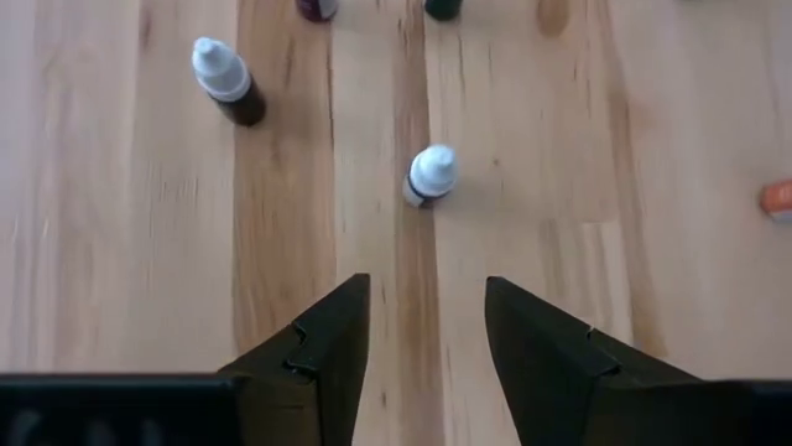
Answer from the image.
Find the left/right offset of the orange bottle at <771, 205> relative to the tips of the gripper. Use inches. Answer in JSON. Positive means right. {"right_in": 6.5}
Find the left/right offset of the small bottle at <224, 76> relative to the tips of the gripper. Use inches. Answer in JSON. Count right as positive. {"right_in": -2.9}
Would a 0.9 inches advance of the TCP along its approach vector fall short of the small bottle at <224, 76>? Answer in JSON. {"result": true}
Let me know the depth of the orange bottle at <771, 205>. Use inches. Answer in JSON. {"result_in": 7.4}
